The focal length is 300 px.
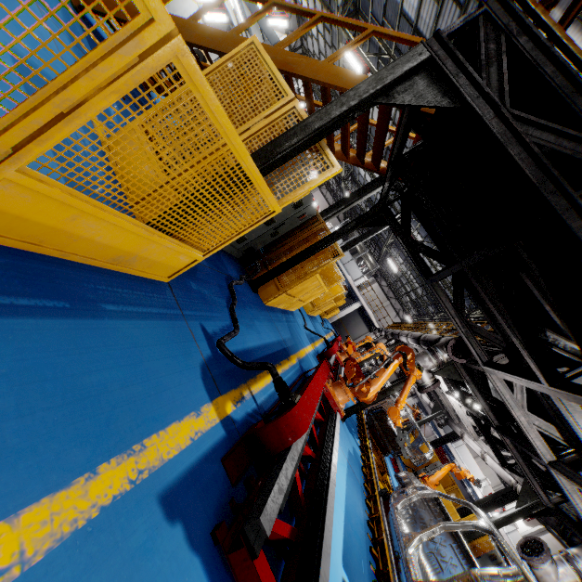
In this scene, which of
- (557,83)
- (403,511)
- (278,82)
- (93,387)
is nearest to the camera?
(93,387)

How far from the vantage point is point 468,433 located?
11967 mm

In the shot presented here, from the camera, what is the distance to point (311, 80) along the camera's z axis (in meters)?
4.80

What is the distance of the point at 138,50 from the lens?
1.20m

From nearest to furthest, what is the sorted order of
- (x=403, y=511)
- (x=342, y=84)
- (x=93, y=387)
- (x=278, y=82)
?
(x=93, y=387) → (x=278, y=82) → (x=342, y=84) → (x=403, y=511)

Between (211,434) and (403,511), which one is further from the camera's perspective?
(403,511)

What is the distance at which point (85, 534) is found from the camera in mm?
1341

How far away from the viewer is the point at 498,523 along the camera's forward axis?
7.37 m

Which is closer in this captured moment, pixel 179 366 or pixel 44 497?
pixel 44 497

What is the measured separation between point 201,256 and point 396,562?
5.53 m

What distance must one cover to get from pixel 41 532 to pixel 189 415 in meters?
1.26

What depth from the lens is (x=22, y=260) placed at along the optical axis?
70.6 inches

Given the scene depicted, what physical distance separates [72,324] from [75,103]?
1269 millimetres

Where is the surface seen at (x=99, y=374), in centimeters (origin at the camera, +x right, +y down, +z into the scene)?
(-120, 53, 186)

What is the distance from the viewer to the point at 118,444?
5.65 feet

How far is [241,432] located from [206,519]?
3.43 ft

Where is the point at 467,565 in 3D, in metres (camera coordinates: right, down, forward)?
(3.16, 4.92, 5.31)

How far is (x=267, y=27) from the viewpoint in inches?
428

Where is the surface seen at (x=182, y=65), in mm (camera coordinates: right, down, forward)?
(-497, -1033, 1363)

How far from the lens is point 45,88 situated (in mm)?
1180

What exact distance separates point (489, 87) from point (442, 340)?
6250 mm

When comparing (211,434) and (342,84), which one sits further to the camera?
(342,84)

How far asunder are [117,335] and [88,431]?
29.2 inches
